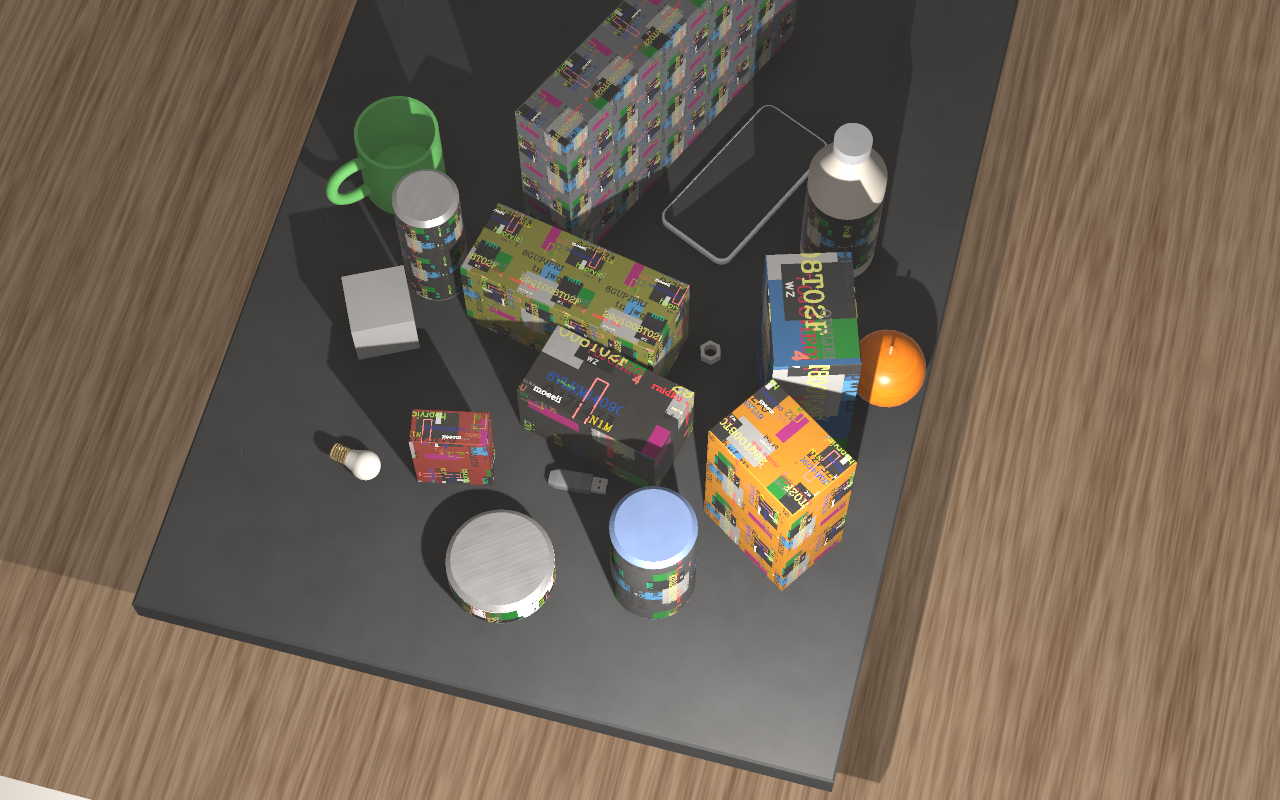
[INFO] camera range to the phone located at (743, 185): 1.99 meters
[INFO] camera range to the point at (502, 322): 1.92 meters
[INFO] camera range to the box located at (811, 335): 1.74 meters
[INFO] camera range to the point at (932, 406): 2.76 meters
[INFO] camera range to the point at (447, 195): 1.84 meters
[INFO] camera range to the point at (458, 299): 1.96 meters
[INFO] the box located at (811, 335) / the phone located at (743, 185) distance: 0.28 meters
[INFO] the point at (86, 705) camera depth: 2.62 meters
